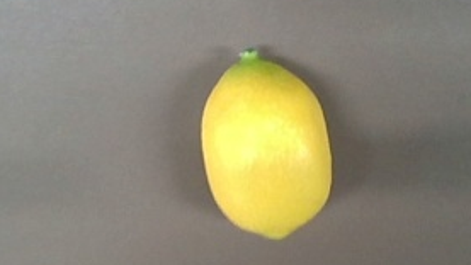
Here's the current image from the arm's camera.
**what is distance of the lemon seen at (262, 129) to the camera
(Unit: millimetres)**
~299 millimetres

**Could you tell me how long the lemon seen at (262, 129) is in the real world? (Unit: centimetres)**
~9.0 centimetres

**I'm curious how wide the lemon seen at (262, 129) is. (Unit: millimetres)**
~58 millimetres

